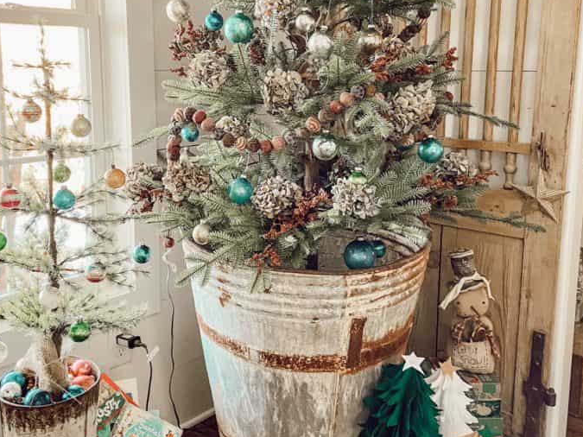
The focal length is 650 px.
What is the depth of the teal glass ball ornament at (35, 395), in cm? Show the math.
Opposite edges: (23, 398), (52, 398)
Physical size: about 6.6 cm
Size in the image = 52 - 23 = 29 px
Depth = focal length * physical size / size in the image = 650 * 6.6 / 29 = 147.9 cm
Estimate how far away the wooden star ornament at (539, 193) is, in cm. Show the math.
Opposite edges: (506, 183), (556, 220)
Physical size: about 19.6 cm
Size in the image = sqrt((556 - 506)^2 + (220 - 183)^2) = 62 px
Depth = focal length * physical size / size in the image = 650 * 19.6 / 62 = 205.5 cm
